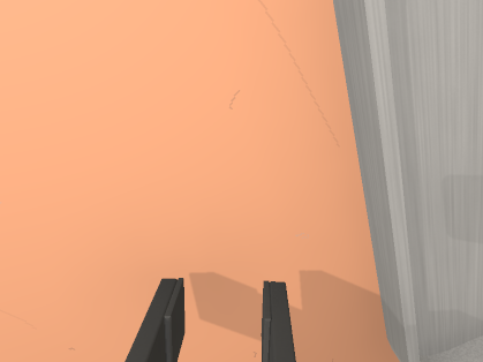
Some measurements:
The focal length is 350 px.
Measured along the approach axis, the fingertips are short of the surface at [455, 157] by 3 centimetres.
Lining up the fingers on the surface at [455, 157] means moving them 9 centimetres right and 5 centimetres up.
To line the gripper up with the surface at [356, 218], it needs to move 6 centimetres right.
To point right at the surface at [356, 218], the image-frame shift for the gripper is up.
